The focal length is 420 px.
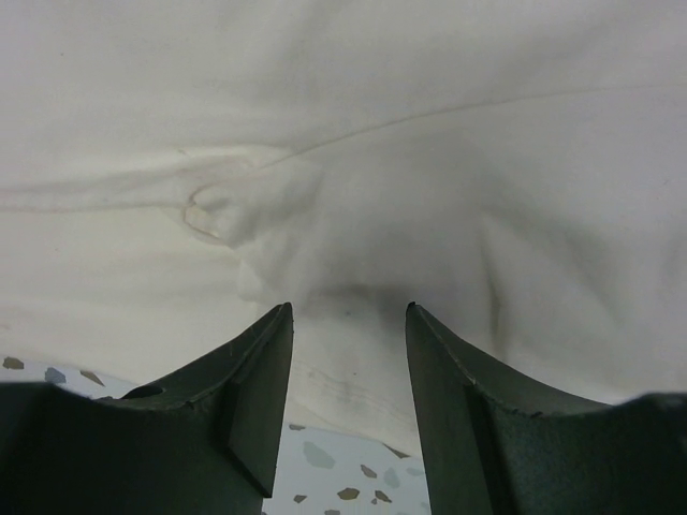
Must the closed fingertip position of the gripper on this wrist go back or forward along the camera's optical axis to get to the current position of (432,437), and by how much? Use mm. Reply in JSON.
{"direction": "back", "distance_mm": 45}

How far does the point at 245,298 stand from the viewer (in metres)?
0.194

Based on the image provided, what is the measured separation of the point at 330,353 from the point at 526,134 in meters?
0.121

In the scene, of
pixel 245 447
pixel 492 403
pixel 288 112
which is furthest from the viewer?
pixel 288 112

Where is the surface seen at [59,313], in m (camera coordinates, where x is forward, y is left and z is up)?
(0.233, 0.163, -0.028)

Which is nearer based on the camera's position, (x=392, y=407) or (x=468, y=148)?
(x=468, y=148)

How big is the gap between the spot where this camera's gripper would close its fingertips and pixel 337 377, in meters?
0.060

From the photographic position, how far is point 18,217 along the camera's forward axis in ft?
0.695

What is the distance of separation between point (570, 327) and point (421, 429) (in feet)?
0.248

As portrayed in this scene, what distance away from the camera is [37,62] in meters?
0.173

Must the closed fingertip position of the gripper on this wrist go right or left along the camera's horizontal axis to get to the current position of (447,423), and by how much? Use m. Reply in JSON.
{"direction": "right", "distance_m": 0.021}

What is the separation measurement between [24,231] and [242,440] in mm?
205

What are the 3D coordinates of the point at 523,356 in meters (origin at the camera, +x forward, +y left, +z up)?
(0.168, -0.068, -0.037)

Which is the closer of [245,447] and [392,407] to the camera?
[245,447]

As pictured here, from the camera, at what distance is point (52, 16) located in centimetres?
16.3

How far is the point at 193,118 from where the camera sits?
0.165 metres

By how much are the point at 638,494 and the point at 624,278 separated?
0.131 metres

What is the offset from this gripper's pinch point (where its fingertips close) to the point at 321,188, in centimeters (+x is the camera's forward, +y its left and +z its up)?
(1.3, 1.0, 4.7)

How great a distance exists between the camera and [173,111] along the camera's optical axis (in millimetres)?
165

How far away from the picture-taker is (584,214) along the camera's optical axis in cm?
14.1

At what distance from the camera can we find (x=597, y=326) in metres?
0.155

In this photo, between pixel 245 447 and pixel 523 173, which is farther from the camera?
pixel 523 173

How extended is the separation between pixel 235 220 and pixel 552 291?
0.128 meters

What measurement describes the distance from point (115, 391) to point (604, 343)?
255mm

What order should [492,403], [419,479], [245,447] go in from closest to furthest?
[492,403] < [245,447] < [419,479]

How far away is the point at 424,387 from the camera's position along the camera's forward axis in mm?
116

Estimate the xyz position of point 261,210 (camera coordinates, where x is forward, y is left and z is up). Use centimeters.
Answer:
(17.3, 3.7, 2.2)
